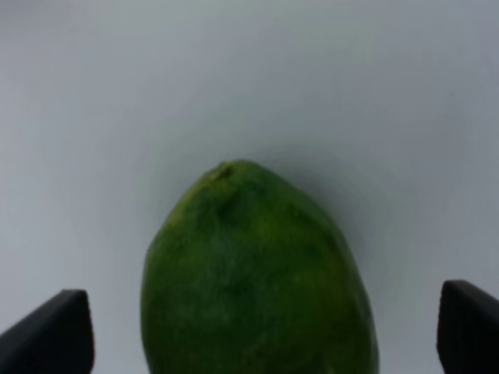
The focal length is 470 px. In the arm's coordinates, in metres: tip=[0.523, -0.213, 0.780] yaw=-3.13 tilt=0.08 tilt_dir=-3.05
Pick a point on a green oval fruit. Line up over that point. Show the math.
Green oval fruit: pixel (257, 273)
Going straight down, the gripper lands at: (267, 310)
Error right in the image: about -0.004 m
Error up in the image: about 0.019 m
Image right, in the arm's axes = (cos(yaw), sin(yaw)) = (cos(-3.13), sin(-3.13)) = (-1.000, -0.012)
Image up, in the arm's axes = (-sin(yaw), cos(yaw)) = (0.012, -1.000)
Move = error right * image right + error up * image up = -0.004 * (-1.000, -0.012) + 0.019 * (0.012, -1.000) = (0.004, -0.019) m
Target = tip + move = (0.523, -0.213) + (0.004, -0.019) = (0.527, -0.232) m
Distance to move = sqrt(0.004^2 + (-0.019)^2) = 0.019 m
Lined up to begin with (within 0.02 m)? 0.019 < 0.02, so yes
